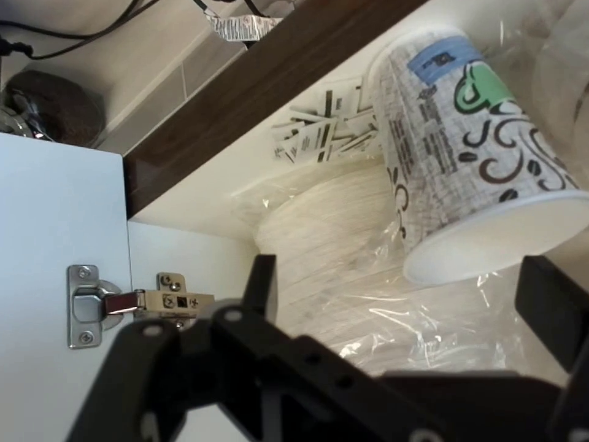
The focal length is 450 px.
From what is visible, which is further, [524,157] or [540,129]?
[540,129]

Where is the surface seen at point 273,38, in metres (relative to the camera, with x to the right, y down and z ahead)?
(-0.013, -0.113, 0.282)

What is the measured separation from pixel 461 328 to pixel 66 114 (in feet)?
3.615

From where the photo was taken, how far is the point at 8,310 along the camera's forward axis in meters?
0.282

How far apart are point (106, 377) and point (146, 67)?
3.624ft

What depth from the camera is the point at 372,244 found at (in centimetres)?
30.6

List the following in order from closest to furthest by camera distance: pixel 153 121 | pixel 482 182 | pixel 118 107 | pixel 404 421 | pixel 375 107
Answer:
1. pixel 404 421
2. pixel 482 182
3. pixel 375 107
4. pixel 153 121
5. pixel 118 107

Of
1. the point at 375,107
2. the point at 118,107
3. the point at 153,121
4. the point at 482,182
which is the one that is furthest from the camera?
the point at 118,107

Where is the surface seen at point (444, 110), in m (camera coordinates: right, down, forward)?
(0.068, -0.050, 0.201)

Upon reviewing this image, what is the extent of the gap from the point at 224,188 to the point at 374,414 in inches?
11.23

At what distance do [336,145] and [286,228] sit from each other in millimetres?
82

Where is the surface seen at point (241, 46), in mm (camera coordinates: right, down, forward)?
(-100, -332, 861)

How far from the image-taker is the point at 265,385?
94 millimetres

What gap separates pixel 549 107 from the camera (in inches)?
10.27

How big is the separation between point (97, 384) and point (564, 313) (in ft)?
0.404

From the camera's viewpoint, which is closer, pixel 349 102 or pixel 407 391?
pixel 407 391

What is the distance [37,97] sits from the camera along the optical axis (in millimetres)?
1068

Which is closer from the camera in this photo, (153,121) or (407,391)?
(407,391)

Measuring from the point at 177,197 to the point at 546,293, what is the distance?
0.272m

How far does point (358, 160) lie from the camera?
0.329 m

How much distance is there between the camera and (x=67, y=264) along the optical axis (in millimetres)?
315

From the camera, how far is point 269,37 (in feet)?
0.933

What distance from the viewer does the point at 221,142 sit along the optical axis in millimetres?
303
